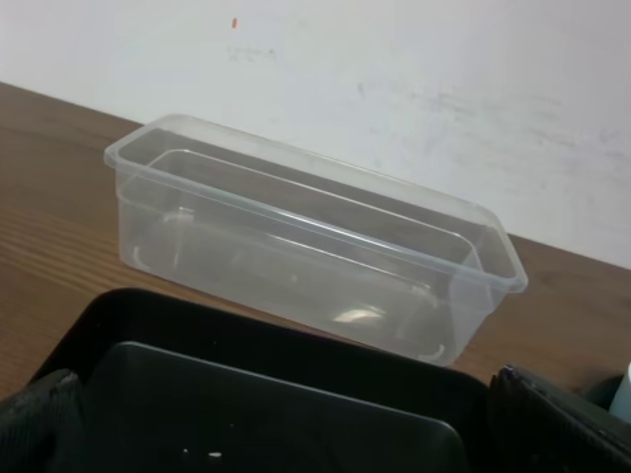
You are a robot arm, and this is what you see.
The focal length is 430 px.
Which is farther out, the point at x=272, y=235 or the point at x=171, y=151?
=> the point at x=171, y=151
How far does the point at x=280, y=305 sit from the point at x=165, y=259?
=> 100 millimeters
Estimate how far from the lens the point at x=163, y=155 is.
=> 398 millimeters
Work out how far the point at x=337, y=289 is from the camera's viewpoint.
=> 324 millimeters
What's the range from the camera to the point at x=165, y=259?
=> 338 millimeters
How far does the point at x=280, y=305 lie from the point of view of this shot?
=> 344 millimeters
How far is the point at x=231, y=259 from where the picture was taken?
=> 326 millimeters
How far does the point at x=337, y=289 sit from the point at x=163, y=155?
=> 211 millimeters
